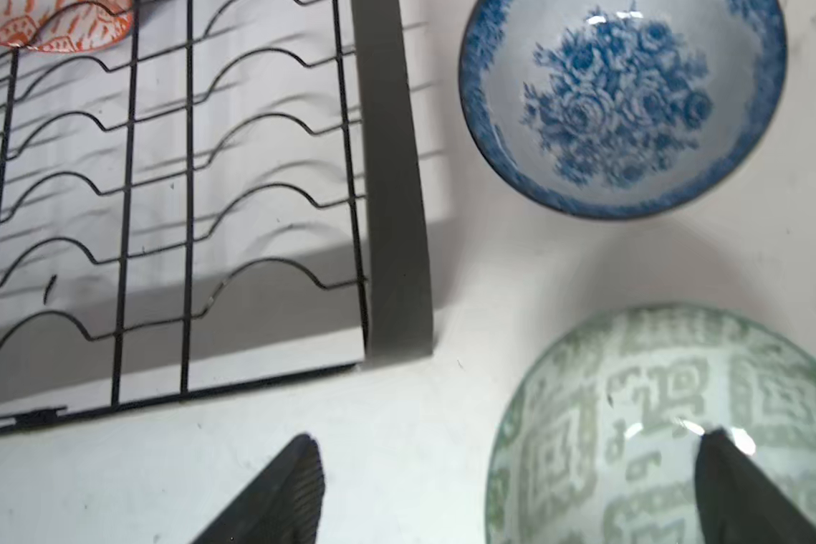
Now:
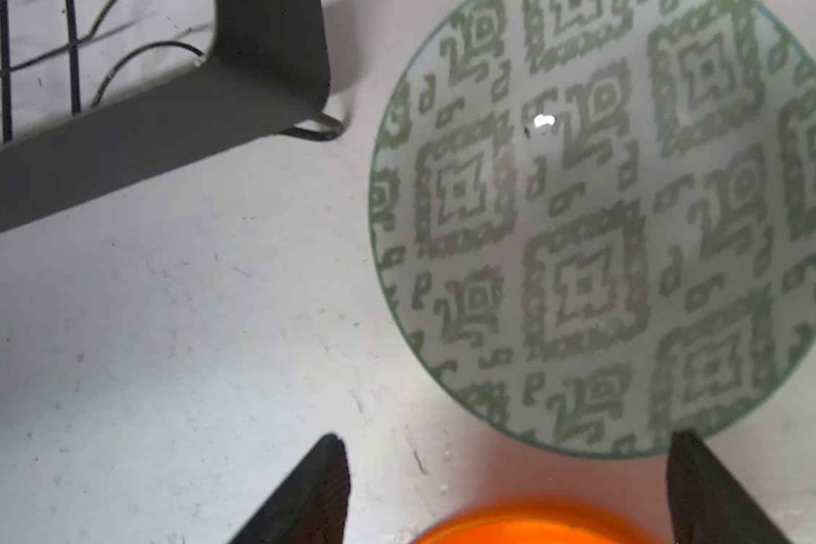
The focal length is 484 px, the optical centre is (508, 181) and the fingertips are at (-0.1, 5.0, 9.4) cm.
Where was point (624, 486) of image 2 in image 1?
out of view
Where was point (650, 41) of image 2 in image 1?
[732, 358]
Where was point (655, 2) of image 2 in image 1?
[744, 346]
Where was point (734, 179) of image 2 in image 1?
[804, 492]
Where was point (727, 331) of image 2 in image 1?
out of view
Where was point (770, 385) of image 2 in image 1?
out of view
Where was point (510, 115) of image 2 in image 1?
[596, 386]
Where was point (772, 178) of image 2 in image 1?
out of view
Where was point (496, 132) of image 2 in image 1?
[583, 401]
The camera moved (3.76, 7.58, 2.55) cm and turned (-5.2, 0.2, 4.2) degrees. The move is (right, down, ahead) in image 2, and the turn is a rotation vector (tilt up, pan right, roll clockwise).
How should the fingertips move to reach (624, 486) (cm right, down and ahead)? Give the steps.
Match in image 1: out of view, so can't triangulate
Depth by eye: about 16.0 cm
Right of the camera: about 3.8 cm
Down from the camera: about 9.5 cm
Offset = (right, down, depth) - fingertips = (3.8, 9.5, 16.0) - (-0.1, 5.0, 9.4) = (3.9, 4.5, 6.6) cm
Would the fingertips close on that exact spot? no
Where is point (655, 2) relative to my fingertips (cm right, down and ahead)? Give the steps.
Match in image 1: (744, 346)
Lens distortion: small, but non-square pixels can throw off triangulation
Depth by eye: about 13.4 cm
Right of the camera: about 4.1 cm
Down from the camera: about -4.6 cm
Offset = (right, down, depth) - fingertips = (4.1, -4.6, 13.4) - (-0.1, 5.0, 9.4) = (4.2, -9.6, 4.0) cm
Would the fingertips close on that exact spot? no
